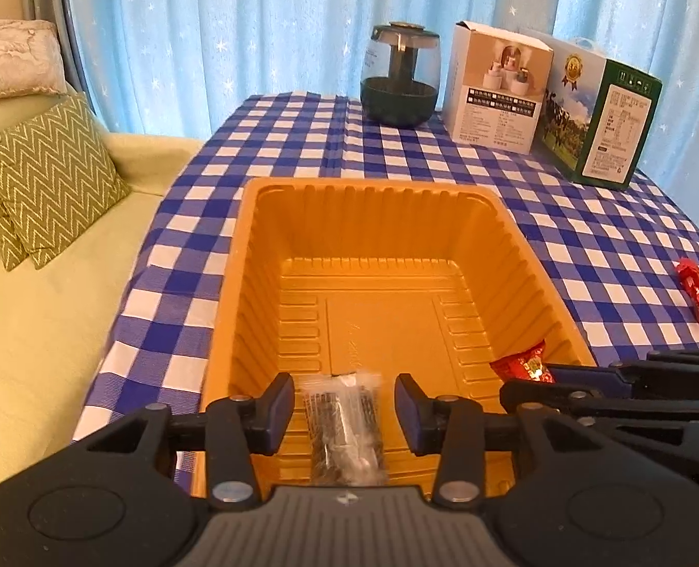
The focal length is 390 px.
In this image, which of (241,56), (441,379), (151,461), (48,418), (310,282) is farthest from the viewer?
(241,56)

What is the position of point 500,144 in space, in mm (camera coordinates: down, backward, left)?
(-219, -548, -238)

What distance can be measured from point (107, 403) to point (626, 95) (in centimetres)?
68.1

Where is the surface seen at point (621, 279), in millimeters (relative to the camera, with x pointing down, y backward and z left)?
(-5, -352, -303)

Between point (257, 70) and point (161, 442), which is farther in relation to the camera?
point (257, 70)

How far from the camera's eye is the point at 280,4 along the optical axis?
28.55 inches

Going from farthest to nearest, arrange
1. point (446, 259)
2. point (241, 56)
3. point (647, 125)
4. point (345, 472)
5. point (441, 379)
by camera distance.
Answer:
point (241, 56), point (647, 125), point (446, 259), point (441, 379), point (345, 472)

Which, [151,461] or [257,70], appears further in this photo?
[257,70]

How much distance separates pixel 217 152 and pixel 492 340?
405 mm

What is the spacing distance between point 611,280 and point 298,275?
12.84 inches

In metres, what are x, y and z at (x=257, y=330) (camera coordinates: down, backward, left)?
(0.028, -0.229, 0.056)

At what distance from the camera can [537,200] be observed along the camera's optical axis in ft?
1.45

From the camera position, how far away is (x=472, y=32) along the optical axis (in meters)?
0.44

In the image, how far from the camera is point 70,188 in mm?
802

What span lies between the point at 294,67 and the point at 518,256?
2.674 feet

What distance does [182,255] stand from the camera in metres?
0.32

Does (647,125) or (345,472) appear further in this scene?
(647,125)

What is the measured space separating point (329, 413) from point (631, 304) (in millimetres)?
329

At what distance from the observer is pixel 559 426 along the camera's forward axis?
80mm

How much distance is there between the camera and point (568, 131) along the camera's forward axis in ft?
1.59

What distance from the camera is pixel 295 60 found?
827mm

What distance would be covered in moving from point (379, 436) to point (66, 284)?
2.840 ft

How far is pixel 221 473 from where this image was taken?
0.06 metres
